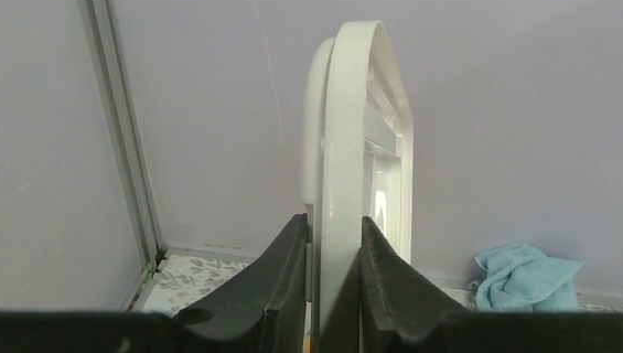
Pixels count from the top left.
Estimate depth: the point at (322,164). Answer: 4.7in.
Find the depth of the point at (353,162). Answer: 4.6in.
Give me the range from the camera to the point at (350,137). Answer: 4.6in.
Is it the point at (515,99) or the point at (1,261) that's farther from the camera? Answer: The point at (515,99).
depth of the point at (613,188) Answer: 25.9in.
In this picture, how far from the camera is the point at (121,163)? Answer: 28.7in.
